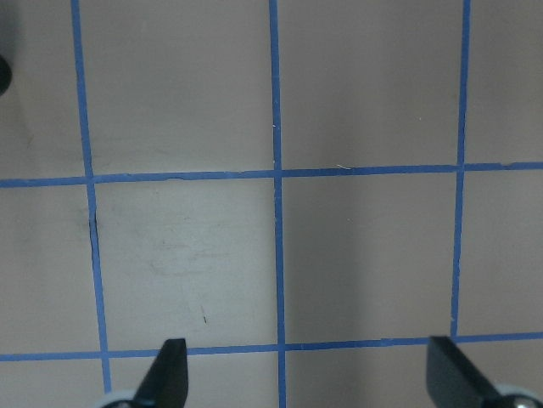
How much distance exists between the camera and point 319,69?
0.493 metres

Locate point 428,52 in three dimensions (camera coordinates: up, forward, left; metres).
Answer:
(0.191, 0.495, -0.194)

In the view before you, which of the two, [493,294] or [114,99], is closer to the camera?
[114,99]

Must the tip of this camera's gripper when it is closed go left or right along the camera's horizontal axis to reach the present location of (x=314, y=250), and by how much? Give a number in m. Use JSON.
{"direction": "right", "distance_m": 0.040}

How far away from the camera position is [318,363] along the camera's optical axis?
544 millimetres

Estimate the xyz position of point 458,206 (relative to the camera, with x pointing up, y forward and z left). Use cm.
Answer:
(-0.5, 52.2, -24.4)

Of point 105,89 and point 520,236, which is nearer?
point 105,89

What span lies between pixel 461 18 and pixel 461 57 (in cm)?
4.7

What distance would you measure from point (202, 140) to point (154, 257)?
0.541ft

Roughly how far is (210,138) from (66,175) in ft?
0.622

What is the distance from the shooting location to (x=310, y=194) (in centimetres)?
51.3

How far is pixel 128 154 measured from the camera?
0.498 m

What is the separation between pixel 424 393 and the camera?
555 mm

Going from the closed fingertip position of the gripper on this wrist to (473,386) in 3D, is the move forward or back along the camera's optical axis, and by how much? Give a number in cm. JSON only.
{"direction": "back", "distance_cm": 4.9}

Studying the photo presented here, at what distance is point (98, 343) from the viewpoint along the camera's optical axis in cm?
52.9

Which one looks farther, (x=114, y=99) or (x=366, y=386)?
(x=366, y=386)

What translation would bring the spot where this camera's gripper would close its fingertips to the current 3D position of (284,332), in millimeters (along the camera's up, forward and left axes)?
(-118, 376, -1)

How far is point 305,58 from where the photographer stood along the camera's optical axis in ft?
1.611

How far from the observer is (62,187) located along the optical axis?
50.0 cm

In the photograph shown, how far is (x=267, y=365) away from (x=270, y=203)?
0.226m

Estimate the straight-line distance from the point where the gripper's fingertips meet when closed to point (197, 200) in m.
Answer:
0.372

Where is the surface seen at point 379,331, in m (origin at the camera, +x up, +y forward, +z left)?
(-0.176, 0.541, -0.144)

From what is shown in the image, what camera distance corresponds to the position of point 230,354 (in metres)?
0.537

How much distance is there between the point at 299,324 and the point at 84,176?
342 millimetres

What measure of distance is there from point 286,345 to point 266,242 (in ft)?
0.481
